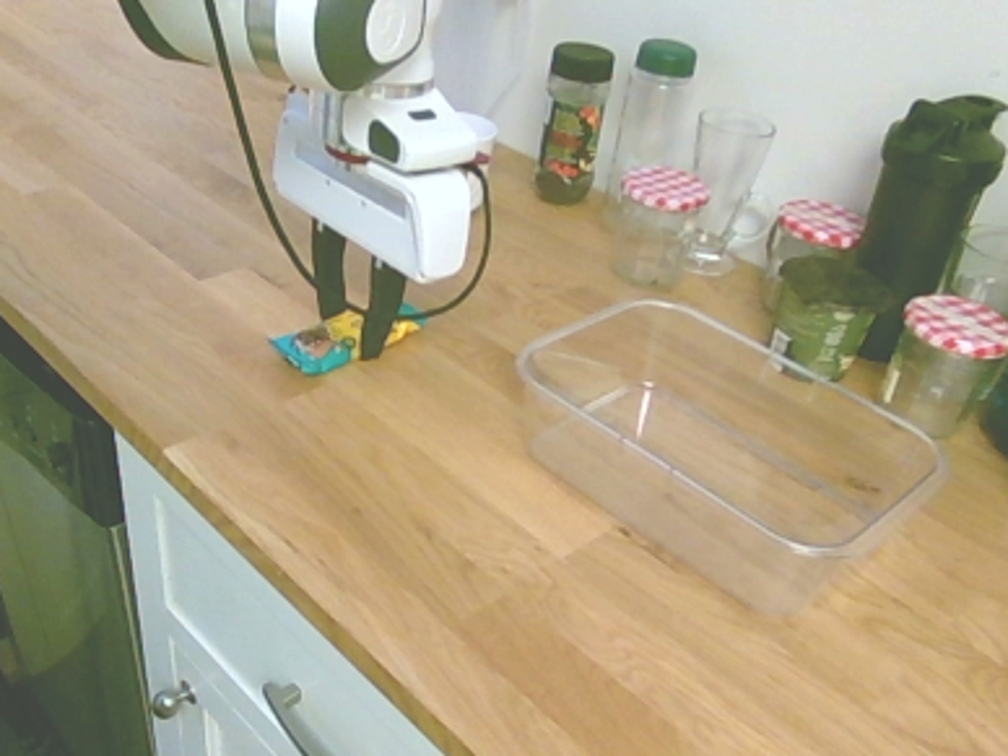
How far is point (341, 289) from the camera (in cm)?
84.2
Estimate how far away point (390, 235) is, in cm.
73.0
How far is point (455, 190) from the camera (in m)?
0.70
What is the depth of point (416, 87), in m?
0.70
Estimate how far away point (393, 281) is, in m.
0.77
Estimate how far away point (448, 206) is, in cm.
69.9
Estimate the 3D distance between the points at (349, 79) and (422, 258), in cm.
14.0
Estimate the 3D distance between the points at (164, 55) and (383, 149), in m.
0.15
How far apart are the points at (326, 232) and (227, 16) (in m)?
0.23
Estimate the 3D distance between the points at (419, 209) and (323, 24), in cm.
14.6
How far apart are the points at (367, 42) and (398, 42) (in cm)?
3.4
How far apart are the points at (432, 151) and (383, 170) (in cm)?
4.1
